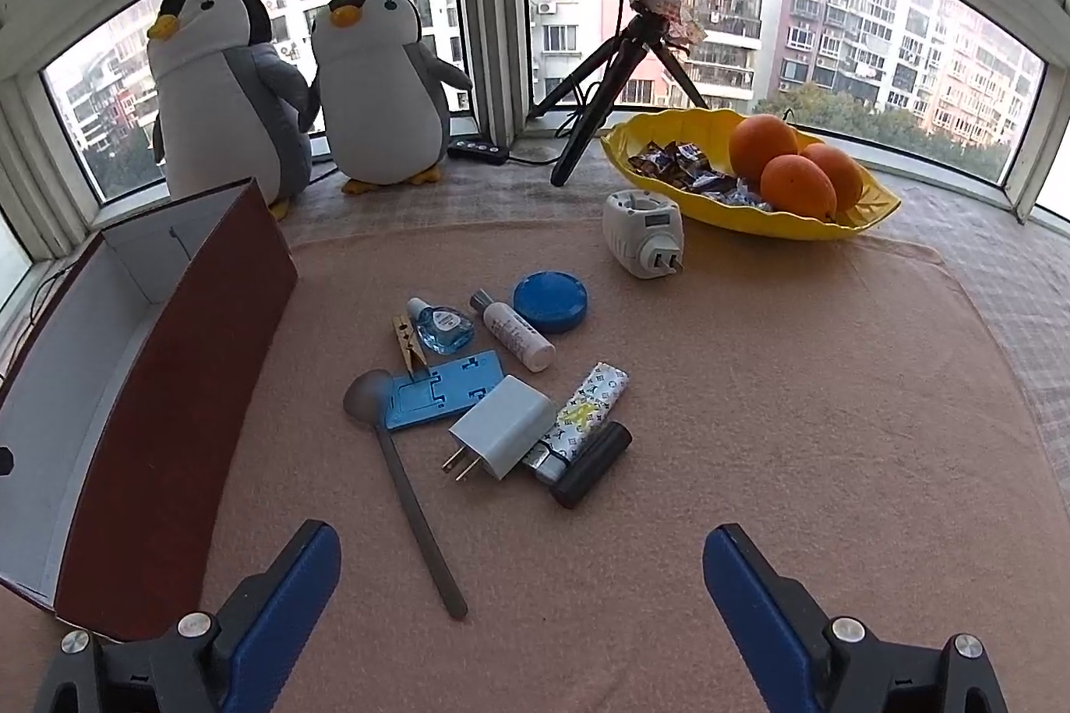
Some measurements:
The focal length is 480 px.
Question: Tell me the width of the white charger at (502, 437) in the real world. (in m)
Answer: 0.038

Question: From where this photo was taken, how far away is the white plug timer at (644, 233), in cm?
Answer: 31.5

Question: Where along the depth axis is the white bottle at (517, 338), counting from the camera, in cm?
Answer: 29.1

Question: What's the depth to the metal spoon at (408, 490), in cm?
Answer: 25.1

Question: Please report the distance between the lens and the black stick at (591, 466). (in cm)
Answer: 24.2

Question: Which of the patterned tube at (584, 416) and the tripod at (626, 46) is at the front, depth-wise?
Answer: patterned tube

